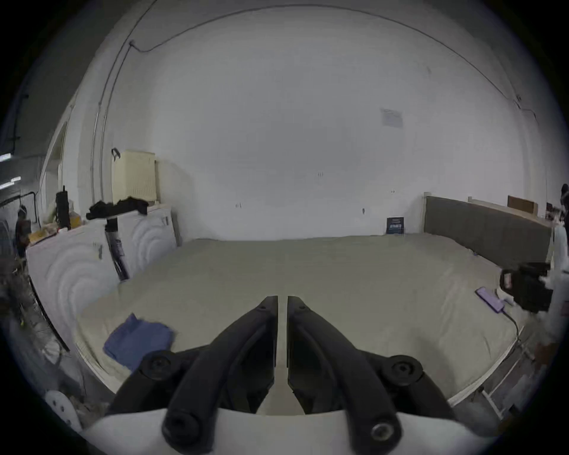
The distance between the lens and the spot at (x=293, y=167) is 47in.
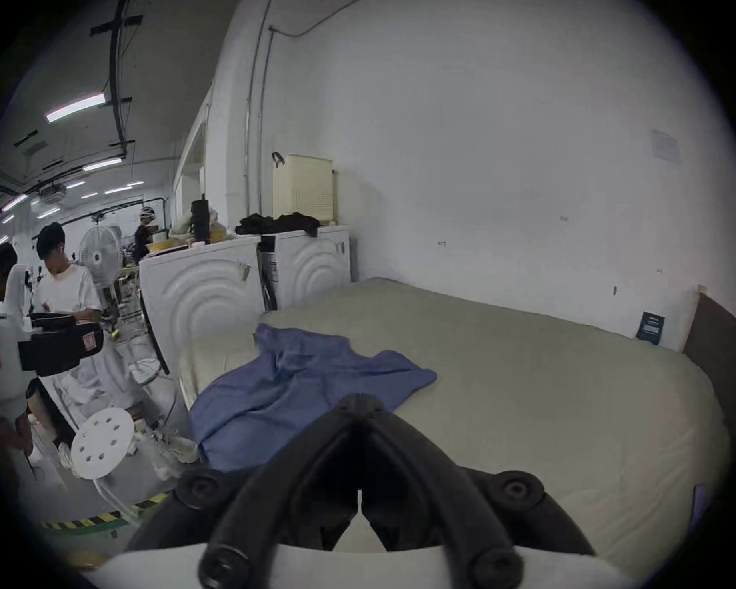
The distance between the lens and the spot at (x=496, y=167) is 35in.
